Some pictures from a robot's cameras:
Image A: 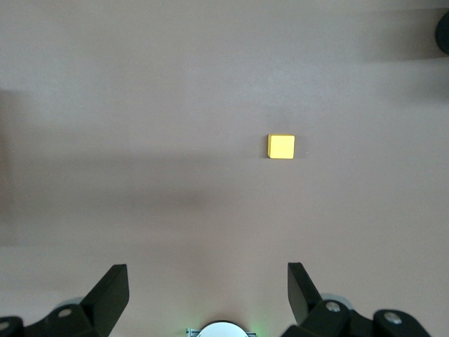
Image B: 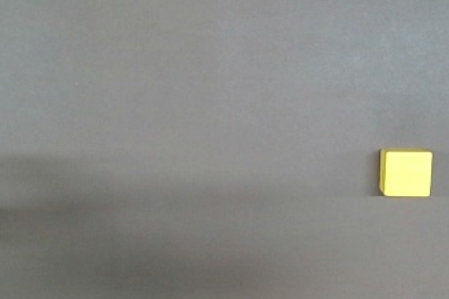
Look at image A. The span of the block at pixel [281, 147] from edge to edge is 5.6 centimeters.
